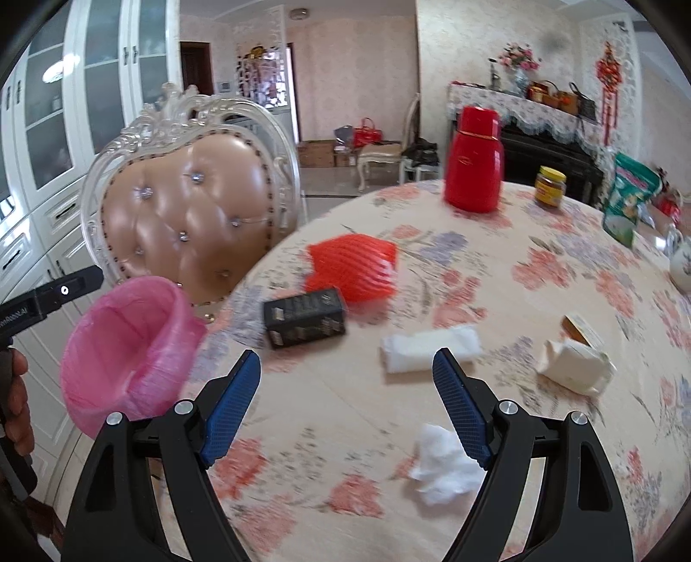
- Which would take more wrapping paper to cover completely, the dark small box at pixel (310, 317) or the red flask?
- The red flask
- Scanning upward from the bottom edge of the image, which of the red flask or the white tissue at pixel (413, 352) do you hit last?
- The red flask
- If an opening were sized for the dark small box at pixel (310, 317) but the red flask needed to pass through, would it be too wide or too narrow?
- Too narrow
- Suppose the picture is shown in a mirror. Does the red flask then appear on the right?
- No
